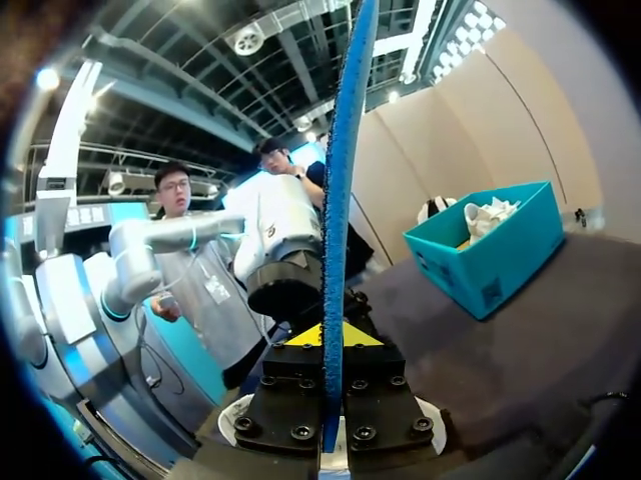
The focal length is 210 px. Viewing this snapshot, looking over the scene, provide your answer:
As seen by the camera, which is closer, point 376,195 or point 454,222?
point 454,222

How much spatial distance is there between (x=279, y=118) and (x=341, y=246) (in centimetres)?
635.1

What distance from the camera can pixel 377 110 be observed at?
5.769 feet

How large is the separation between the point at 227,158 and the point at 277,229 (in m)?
6.534

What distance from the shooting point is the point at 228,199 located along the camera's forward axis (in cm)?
178.8

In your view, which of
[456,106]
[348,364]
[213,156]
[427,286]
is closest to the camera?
[348,364]

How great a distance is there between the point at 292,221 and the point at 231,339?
2.610 ft

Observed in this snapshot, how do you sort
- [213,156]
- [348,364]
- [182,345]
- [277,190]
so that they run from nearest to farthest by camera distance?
[348,364] < [277,190] < [182,345] < [213,156]

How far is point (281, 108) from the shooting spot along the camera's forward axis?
15.675 feet

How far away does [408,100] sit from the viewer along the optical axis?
1.691m

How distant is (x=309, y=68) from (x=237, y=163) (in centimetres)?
348.1

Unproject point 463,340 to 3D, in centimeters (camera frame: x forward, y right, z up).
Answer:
(28.0, 21.5, -15.8)

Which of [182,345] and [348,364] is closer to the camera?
[348,364]

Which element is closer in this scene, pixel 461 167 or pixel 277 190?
pixel 277 190

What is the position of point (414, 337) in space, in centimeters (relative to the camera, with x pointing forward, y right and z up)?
(37.3, 15.9, -18.3)

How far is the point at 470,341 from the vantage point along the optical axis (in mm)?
267

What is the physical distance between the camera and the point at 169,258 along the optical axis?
0.685 meters

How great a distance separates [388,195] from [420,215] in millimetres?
358

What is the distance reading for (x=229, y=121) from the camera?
4193 mm

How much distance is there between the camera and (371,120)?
179.1cm

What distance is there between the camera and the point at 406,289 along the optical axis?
0.599 m

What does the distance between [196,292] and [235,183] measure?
591.3cm

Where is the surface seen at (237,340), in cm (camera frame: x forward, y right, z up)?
(81.9, -44.1, -43.0)
